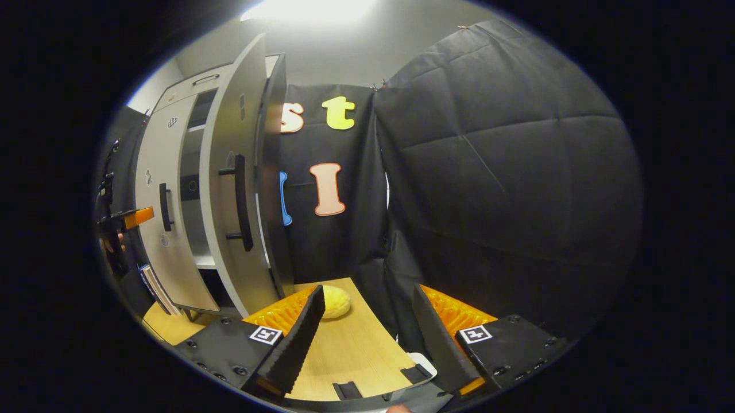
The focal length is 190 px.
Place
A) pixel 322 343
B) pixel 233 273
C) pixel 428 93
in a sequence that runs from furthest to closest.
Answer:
pixel 428 93
pixel 322 343
pixel 233 273

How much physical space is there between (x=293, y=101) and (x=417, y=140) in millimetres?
842

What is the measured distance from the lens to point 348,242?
1.099 metres

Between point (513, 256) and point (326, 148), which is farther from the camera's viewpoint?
point (326, 148)

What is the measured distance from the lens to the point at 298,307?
10.3 cm

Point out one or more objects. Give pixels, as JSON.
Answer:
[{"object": "wooden table", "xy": [350, 355]}]

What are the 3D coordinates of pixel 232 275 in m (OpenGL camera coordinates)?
(-0.182, -0.098, -0.185)

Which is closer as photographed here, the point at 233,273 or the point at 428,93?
the point at 233,273

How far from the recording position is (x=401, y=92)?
0.733 metres

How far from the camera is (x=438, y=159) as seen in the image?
23.13 inches

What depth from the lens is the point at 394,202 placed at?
3.372 ft

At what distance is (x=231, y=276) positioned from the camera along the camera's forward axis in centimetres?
18.0

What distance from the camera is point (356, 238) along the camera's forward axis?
1.106 metres

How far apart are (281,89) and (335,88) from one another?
2.165ft

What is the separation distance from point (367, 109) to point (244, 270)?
1.212 meters

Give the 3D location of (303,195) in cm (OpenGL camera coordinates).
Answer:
(-35.6, 9.3, -96.3)

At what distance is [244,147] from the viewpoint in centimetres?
28.8

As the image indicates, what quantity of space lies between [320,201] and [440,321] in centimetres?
98.4
